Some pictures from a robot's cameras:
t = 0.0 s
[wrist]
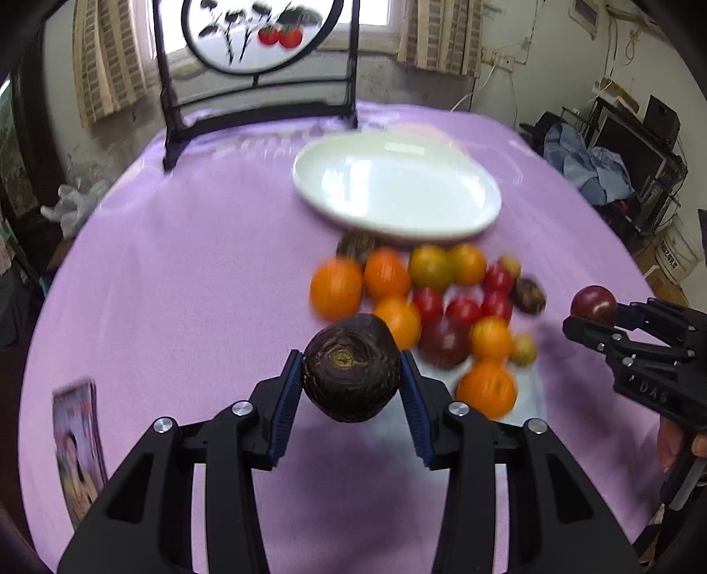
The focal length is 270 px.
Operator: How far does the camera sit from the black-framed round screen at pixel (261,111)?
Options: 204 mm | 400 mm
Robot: 400 mm
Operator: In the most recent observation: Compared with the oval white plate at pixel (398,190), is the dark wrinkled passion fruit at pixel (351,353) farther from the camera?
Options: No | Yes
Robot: No
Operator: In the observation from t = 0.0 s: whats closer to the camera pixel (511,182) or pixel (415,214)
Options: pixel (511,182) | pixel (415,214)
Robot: pixel (415,214)
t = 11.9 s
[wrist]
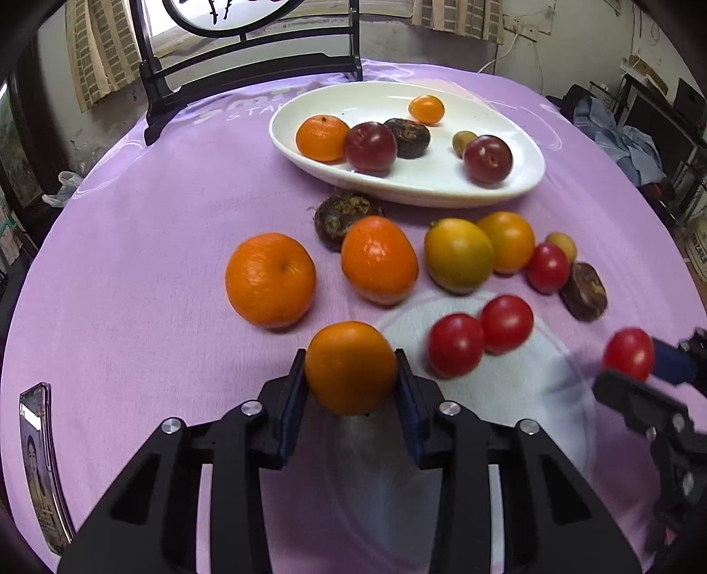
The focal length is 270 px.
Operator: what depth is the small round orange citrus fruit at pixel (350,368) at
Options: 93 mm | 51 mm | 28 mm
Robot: 93 mm
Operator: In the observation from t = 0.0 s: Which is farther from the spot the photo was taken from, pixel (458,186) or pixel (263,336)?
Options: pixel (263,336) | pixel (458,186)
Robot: pixel (458,186)
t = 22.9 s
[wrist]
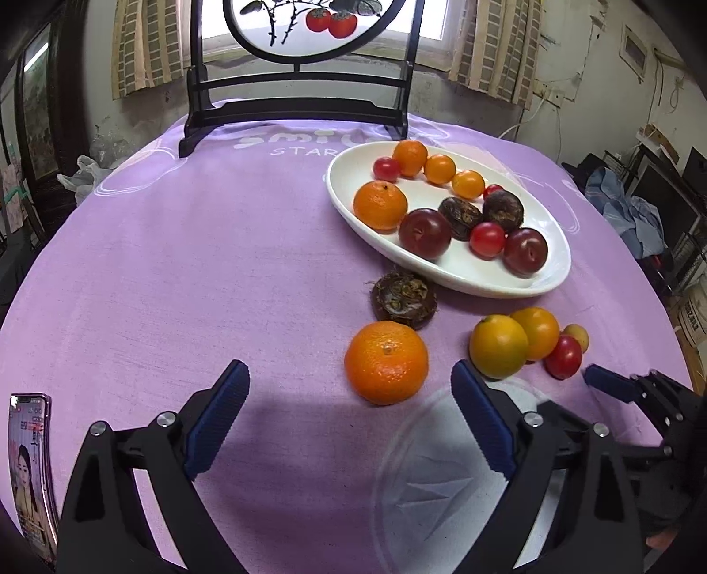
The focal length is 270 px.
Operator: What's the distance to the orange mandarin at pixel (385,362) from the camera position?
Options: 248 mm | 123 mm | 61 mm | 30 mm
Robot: 123 mm
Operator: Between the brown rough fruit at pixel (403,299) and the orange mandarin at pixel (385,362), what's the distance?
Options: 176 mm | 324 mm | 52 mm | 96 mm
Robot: 52 mm
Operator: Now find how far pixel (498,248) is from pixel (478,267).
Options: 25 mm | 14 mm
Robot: 25 mm
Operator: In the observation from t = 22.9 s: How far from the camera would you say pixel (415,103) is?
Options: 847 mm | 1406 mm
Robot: 847 mm
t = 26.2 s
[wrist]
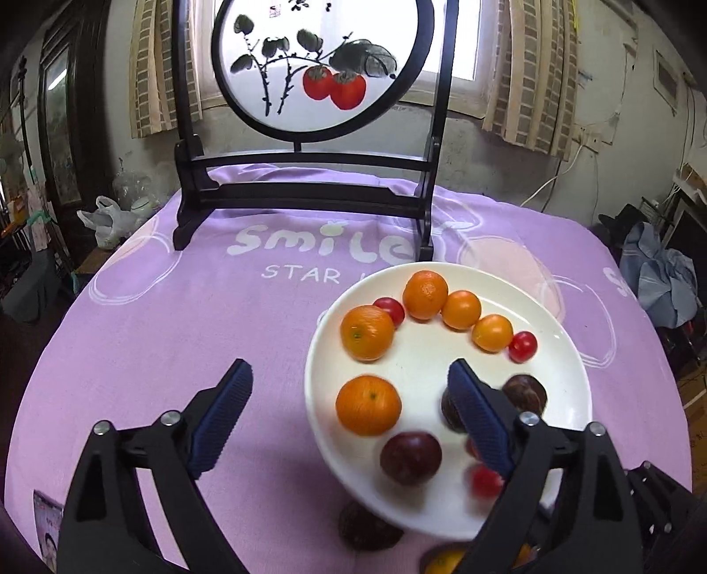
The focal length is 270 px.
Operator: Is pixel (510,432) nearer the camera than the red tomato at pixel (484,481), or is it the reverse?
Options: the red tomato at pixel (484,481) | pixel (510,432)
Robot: pixel (510,432)
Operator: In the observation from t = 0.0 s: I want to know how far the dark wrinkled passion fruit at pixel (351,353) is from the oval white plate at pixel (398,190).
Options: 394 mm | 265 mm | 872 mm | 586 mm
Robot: 265 mm
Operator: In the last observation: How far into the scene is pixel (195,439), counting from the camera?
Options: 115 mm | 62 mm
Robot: 62 mm
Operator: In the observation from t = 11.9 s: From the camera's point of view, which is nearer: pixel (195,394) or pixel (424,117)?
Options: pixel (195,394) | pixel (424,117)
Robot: pixel (195,394)
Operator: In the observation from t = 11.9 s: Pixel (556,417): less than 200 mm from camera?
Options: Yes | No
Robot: Yes
